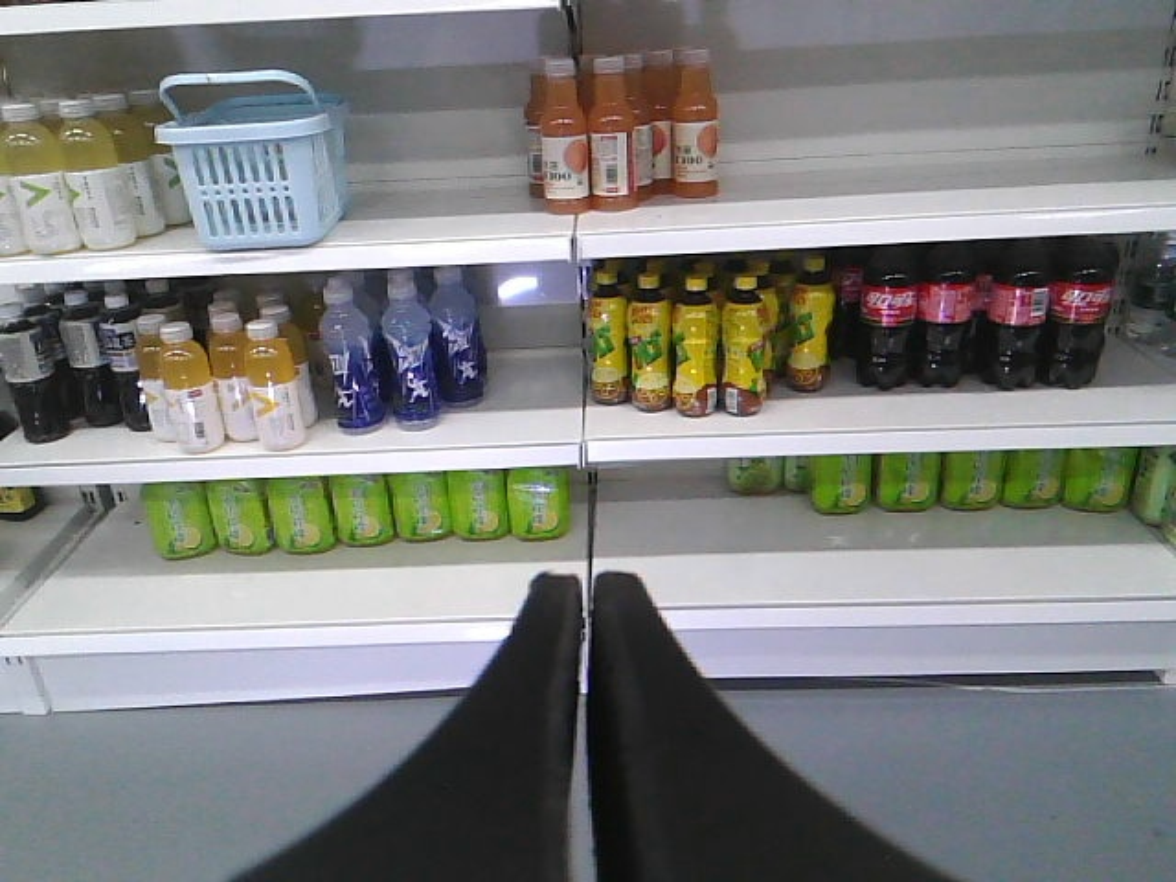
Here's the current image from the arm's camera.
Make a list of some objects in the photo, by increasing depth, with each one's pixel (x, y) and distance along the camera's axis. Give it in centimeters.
light blue basket: [254, 171]; 111.2 cm
orange juice bottle: [563, 124]; 121.7 cm
orange juice bottle: [610, 120]; 121.9 cm
orange juice bottle: [695, 107]; 127.6 cm
blue bottle: [346, 333]; 129.4 cm
blue bottle: [407, 326]; 129.6 cm
white shelf: [1132, 397]; 131.7 cm
dark cola bottle: [888, 309]; 132.5 cm
blue bottle: [460, 353]; 139.1 cm
white shelf: [531, 410]; 139.7 cm
green can: [1096, 480]; 146.2 cm
green can: [237, 508]; 147.9 cm
green can: [300, 508]; 148.3 cm
green can: [1033, 478]; 148.5 cm
green can: [177, 513]; 148.9 cm
green can: [539, 502]; 149.0 cm
green can: [971, 480]; 149.4 cm
green can: [361, 502]; 149.6 cm
green can: [840, 484]; 150.4 cm
green can: [421, 513]; 151.8 cm

